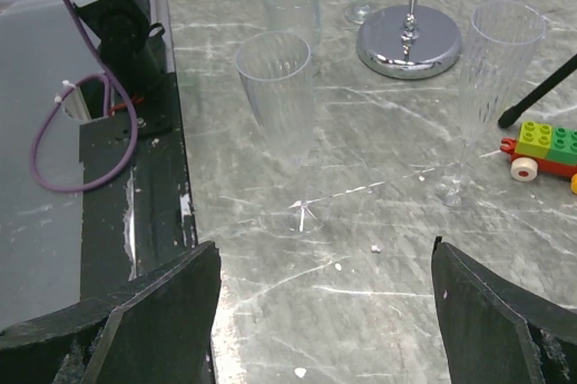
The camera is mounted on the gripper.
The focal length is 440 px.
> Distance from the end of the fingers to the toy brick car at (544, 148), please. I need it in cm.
38.5 cm
